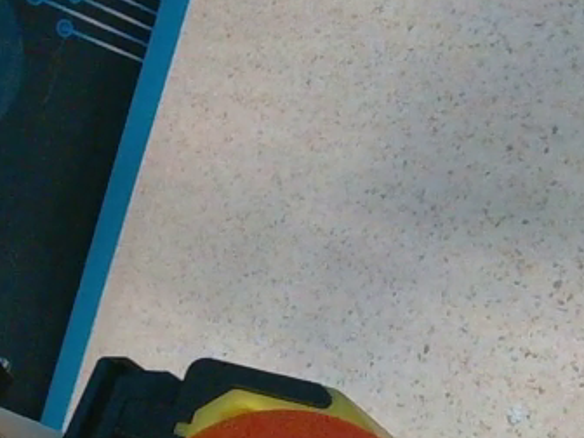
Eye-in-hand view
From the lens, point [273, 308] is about 19.8 inches away.
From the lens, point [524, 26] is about 15.9 inches away.
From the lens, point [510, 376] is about 14.3 inches away.
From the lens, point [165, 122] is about 26.8 inches away.
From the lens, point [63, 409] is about 28.5 inches away.
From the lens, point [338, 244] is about 18.6 inches away.
